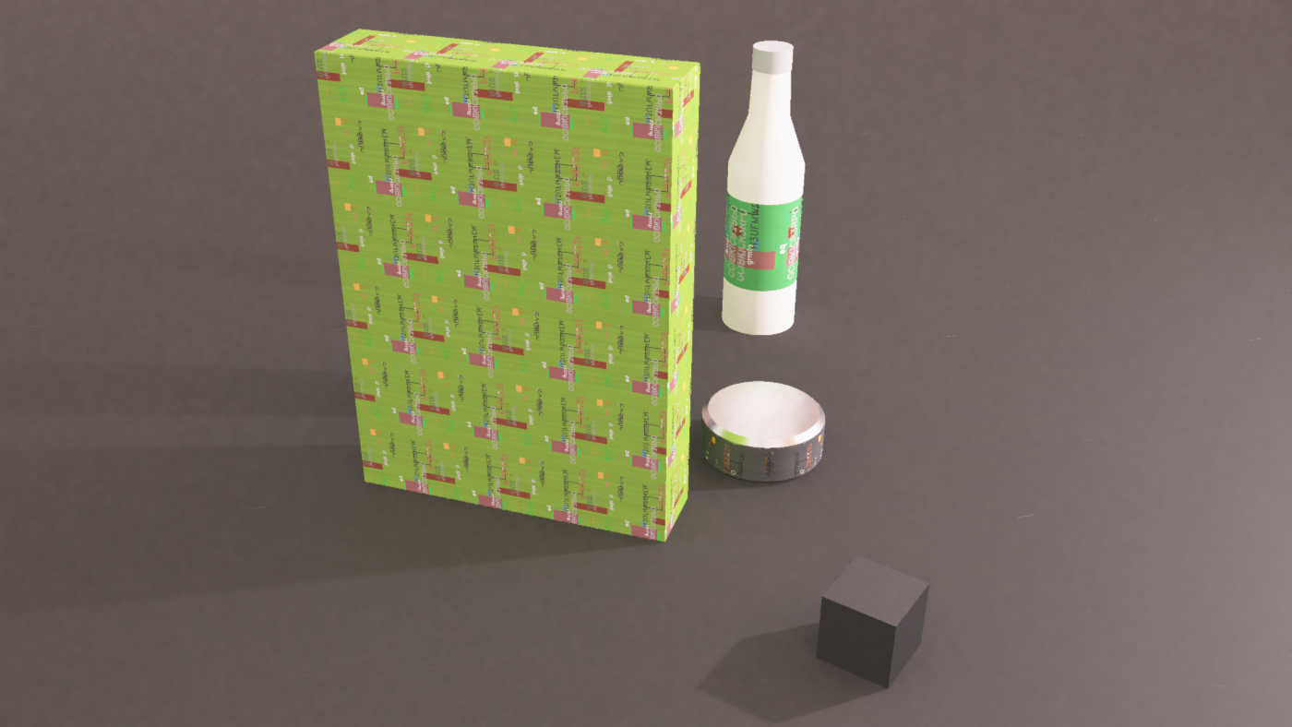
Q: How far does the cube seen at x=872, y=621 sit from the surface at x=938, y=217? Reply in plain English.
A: From the surface at x=938, y=217 to the cube seen at x=872, y=621 it is 0.679 m.
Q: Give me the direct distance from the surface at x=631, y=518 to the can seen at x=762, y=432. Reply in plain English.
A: distance from the surface at x=631, y=518 to the can seen at x=762, y=432 is roughly 0.113 m
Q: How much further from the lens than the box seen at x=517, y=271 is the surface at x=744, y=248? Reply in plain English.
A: Compared with the box seen at x=517, y=271, the surface at x=744, y=248 is farther from the lens by 0.274 m.
